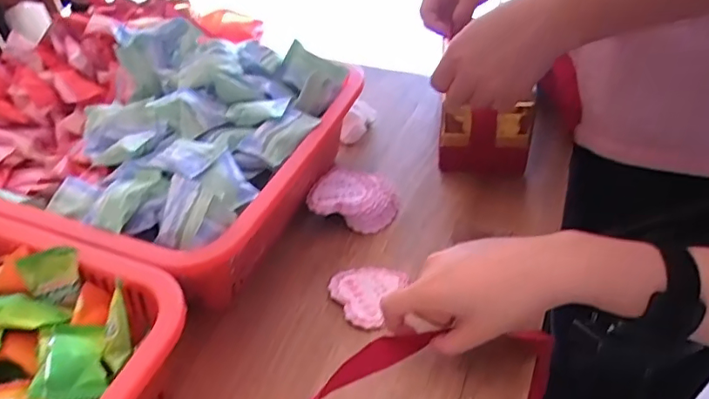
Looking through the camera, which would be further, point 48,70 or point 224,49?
point 48,70

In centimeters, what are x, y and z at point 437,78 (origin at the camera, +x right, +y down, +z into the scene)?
(7.3, -10.6, 48.6)

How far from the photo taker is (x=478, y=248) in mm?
390

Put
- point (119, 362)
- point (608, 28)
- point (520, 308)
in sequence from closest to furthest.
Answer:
point (119, 362), point (520, 308), point (608, 28)

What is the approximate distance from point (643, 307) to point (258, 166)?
30.2 cm

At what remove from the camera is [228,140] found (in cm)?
46.5

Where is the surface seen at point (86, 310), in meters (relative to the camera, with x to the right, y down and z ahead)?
(-0.175, 0.072, 0.360)

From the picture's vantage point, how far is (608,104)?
0.522 m

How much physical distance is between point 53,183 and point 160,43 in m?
0.172

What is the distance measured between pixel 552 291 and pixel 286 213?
0.235 m

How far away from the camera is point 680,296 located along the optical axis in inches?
14.51

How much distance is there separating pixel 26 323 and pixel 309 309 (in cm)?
20.4

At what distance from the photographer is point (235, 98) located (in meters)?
0.506

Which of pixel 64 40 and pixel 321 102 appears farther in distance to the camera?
pixel 64 40

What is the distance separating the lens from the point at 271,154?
0.455 metres

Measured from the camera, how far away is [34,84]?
0.585 m

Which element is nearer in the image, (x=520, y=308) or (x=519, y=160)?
(x=520, y=308)

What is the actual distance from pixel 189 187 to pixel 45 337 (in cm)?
13.7

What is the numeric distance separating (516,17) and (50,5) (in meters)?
1.161

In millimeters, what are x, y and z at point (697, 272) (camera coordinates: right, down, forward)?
(230, 49, 370)

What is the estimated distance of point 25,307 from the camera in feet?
1.152

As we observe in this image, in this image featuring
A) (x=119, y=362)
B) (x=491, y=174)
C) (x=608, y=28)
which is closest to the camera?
(x=119, y=362)

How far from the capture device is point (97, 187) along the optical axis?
442 millimetres
